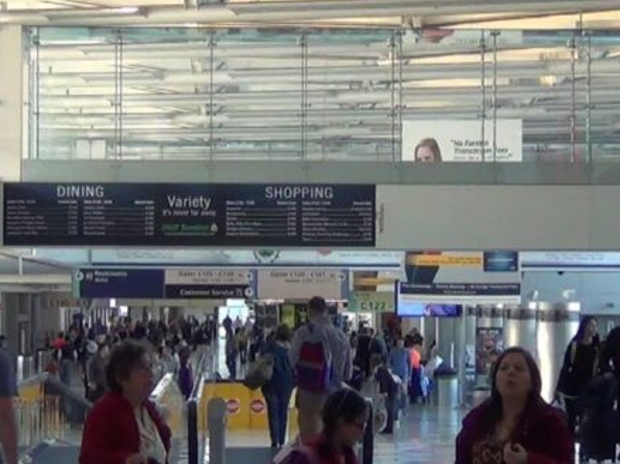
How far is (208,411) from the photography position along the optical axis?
16.7m

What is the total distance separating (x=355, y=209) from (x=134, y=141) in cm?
977

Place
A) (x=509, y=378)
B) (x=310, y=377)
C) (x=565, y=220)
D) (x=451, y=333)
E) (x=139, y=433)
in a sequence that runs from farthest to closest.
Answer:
(x=451, y=333) > (x=565, y=220) > (x=310, y=377) > (x=139, y=433) > (x=509, y=378)

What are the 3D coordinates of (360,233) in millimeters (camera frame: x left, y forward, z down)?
(-744, 31699, 21)

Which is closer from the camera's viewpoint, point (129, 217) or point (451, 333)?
point (129, 217)

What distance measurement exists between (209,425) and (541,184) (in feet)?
51.3

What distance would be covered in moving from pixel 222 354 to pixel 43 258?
2777 cm

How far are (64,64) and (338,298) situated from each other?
421 inches

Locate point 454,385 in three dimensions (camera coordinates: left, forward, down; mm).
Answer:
(-3019, 45419, 3226)

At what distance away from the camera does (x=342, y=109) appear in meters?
34.3

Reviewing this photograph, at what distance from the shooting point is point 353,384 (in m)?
21.6

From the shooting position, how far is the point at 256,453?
971 inches

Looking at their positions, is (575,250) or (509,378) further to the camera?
(575,250)

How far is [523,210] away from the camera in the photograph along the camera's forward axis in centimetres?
3137

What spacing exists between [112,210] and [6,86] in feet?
9.19

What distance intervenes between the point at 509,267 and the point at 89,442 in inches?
1455

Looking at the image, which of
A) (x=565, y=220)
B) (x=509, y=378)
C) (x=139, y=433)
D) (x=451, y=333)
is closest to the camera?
(x=509, y=378)

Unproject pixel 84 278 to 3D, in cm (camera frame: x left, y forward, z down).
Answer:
(455, 4383, 94)

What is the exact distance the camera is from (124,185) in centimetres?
3170

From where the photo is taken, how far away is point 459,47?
112 feet

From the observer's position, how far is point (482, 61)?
34.1m

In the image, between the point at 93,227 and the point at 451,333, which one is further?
the point at 451,333

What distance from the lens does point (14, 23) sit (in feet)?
108
